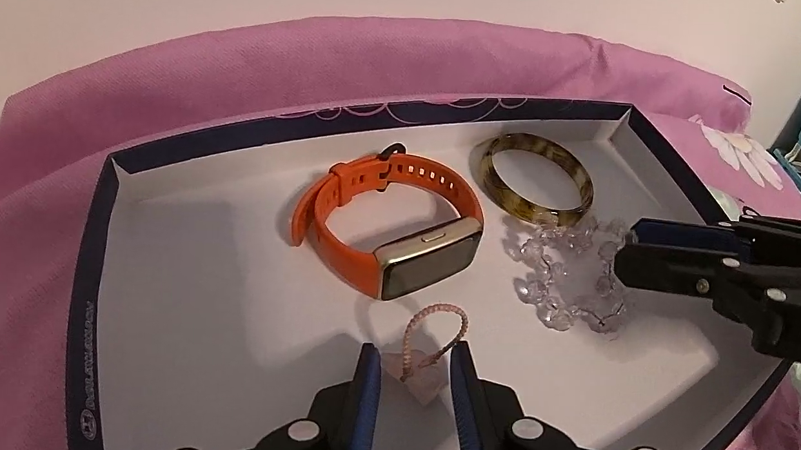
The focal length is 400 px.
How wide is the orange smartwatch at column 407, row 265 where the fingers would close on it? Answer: 2.5 inches
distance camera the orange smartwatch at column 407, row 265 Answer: 5.2 inches
